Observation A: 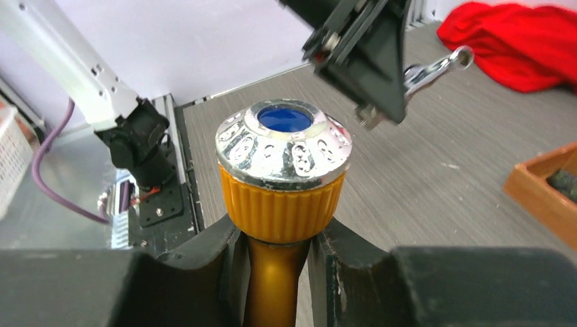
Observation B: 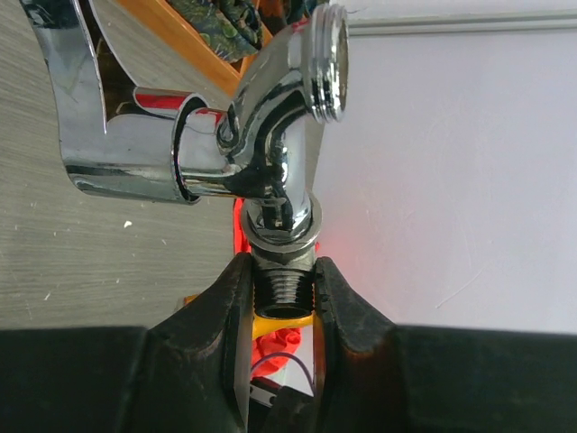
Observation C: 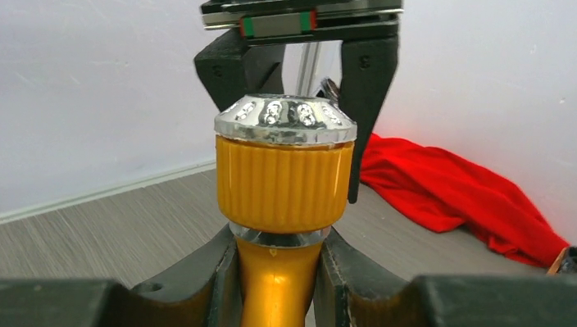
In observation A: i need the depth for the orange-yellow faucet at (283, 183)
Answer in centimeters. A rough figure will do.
about 7 cm
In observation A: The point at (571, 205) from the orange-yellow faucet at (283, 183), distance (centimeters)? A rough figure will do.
about 39 cm
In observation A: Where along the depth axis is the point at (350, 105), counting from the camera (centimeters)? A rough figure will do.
about 58 cm
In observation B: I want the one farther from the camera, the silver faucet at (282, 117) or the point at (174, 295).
the point at (174, 295)
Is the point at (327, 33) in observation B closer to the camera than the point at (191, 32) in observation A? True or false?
true
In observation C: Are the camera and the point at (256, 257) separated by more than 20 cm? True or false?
false
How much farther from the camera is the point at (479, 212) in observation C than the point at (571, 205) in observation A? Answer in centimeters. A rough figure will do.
25 cm
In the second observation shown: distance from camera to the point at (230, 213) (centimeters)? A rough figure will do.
about 60 cm
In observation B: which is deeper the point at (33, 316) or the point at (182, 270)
the point at (182, 270)
